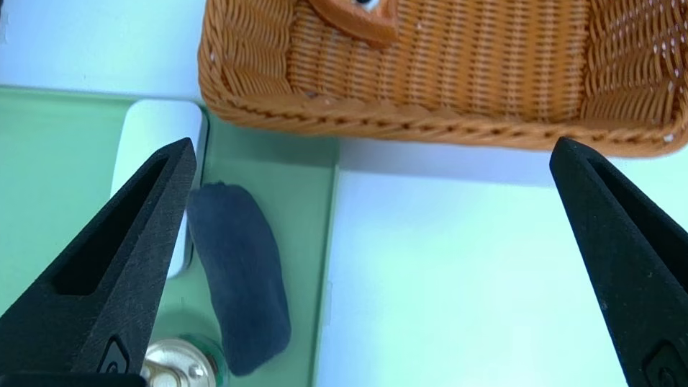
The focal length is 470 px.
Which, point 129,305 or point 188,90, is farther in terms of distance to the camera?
point 188,90

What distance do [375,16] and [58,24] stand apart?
0.287 m

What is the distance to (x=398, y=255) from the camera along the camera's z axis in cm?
34.8

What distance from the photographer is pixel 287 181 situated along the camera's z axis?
36.0cm

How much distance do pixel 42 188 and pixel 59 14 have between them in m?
0.157

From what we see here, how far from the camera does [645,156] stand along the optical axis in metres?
0.259

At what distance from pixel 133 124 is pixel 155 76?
0.197 ft

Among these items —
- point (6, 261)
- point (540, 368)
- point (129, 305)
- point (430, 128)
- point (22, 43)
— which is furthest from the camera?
point (22, 43)

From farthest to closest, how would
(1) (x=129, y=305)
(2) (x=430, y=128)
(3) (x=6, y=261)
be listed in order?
(3) (x=6, y=261), (2) (x=430, y=128), (1) (x=129, y=305)

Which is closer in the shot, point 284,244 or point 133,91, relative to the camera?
point 284,244

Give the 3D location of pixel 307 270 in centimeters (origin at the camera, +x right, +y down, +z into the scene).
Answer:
(-2.7, 5.7, 34.9)

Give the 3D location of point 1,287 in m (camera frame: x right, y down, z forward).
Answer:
(-0.272, 0.074, 0.364)

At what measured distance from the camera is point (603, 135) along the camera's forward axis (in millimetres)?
261

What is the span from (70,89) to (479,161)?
0.342 meters

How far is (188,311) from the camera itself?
1.149ft

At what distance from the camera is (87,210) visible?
0.367m

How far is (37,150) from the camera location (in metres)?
0.377

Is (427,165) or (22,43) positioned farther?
(22,43)

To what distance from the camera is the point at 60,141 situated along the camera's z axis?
37.7cm

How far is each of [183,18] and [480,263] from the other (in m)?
0.312

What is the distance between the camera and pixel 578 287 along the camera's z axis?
336mm

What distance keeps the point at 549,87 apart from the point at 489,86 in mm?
42

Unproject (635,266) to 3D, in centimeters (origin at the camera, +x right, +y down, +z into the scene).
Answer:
(5.2, 1.3, 8.4)
